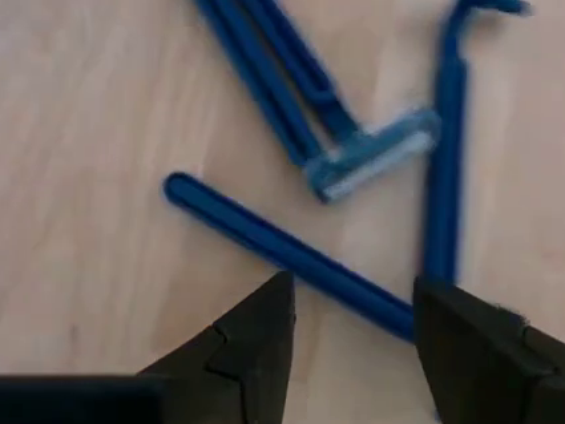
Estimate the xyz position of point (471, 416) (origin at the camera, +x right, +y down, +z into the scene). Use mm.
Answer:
(33, 36, 72)

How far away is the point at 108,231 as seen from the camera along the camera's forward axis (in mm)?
136

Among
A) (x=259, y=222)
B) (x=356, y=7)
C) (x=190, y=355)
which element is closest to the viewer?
(x=190, y=355)

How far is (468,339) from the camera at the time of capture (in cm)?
7.2

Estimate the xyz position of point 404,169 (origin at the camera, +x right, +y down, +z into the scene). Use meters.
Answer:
(0.041, -0.014, 0.141)

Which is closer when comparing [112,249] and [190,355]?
[190,355]

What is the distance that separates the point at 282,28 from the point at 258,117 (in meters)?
0.03

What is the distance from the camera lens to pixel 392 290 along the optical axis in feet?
0.44

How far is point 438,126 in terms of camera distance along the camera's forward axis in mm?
137

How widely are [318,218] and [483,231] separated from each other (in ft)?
0.18

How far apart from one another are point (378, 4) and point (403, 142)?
0.06 meters

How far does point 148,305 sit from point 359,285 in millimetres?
64

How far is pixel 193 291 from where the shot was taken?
0.13 meters

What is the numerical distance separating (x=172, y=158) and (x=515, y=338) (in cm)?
11.0

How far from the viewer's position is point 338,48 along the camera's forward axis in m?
0.15

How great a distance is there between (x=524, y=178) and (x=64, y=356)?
0.512ft

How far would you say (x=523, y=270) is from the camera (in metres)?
0.14

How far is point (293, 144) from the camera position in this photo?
13.4cm

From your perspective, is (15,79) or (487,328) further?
(15,79)

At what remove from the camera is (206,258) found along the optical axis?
135mm

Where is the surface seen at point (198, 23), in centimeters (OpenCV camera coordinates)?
(-2.8, -6.5, 14.9)

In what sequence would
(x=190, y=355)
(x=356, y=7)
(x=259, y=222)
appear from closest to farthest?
(x=190, y=355) → (x=259, y=222) → (x=356, y=7)
